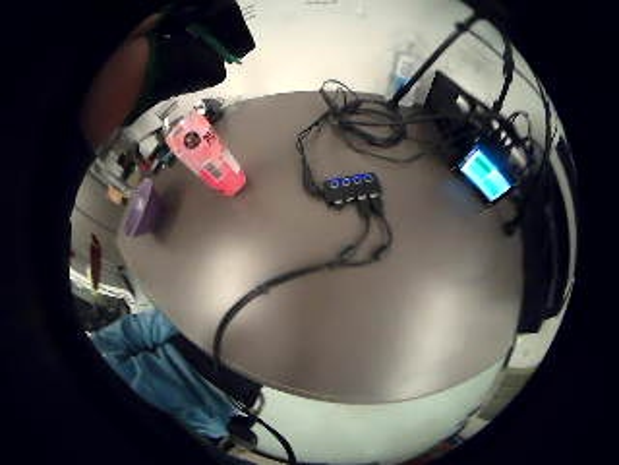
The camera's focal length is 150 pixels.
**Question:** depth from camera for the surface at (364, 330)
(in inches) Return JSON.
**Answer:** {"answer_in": 5.4}

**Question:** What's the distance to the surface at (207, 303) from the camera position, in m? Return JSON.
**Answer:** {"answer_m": 0.182}

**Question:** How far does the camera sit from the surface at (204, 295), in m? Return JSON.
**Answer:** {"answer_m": 0.188}

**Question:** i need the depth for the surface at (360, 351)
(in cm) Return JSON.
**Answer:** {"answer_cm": 12.9}

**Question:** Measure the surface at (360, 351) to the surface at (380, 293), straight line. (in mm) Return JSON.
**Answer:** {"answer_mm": 74}

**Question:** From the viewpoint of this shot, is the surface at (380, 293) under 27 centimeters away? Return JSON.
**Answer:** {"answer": true}

